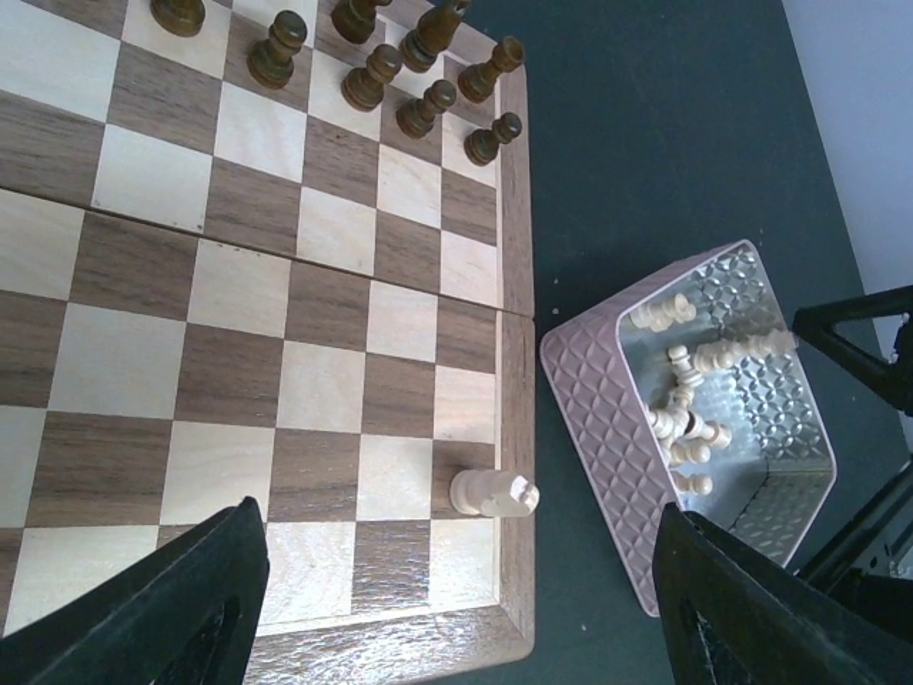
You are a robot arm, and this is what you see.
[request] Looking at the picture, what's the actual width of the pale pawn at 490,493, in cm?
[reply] It measures about 1.7 cm.
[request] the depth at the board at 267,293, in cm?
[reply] I'd estimate 18.7 cm.
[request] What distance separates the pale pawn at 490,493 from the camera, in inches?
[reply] 7.7 in from the camera.
